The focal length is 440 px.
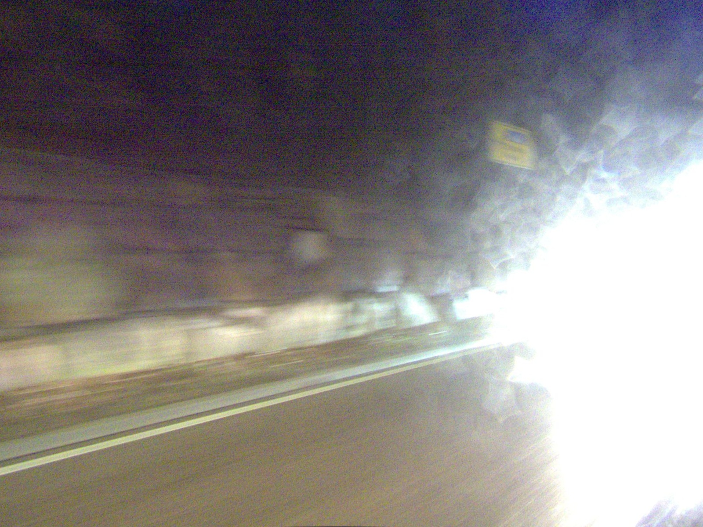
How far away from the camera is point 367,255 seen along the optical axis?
24.4 feet

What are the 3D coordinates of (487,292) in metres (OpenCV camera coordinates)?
(3.01, 0.62, 9.77)

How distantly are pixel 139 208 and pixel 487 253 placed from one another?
24.4 ft

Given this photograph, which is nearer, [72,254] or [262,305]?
[72,254]

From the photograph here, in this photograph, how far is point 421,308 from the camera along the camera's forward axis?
8224 millimetres

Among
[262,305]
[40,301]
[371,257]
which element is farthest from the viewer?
[371,257]

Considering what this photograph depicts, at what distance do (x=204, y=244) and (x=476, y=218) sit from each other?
6488 mm

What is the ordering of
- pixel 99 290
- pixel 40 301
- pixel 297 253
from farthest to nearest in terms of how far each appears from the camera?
pixel 297 253 > pixel 99 290 > pixel 40 301

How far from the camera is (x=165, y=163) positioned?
885 centimetres

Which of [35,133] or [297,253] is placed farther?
[35,133]

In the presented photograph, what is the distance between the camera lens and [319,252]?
22.6 ft

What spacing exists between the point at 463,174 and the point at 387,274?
10.8 m

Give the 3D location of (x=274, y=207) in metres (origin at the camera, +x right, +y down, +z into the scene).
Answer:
(-1.13, -0.79, 6.35)

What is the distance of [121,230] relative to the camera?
16.2 feet

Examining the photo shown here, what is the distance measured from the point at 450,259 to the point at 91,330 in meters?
6.63

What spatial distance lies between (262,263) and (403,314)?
290 cm

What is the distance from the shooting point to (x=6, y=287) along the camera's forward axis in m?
4.15

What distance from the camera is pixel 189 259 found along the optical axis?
5.50m

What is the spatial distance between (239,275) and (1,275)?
8.44ft

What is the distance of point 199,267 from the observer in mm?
5502

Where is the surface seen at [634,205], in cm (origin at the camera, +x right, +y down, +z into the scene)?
(1765, -348, 2781)

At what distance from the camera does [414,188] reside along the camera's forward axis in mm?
14176

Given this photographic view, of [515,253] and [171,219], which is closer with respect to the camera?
[171,219]
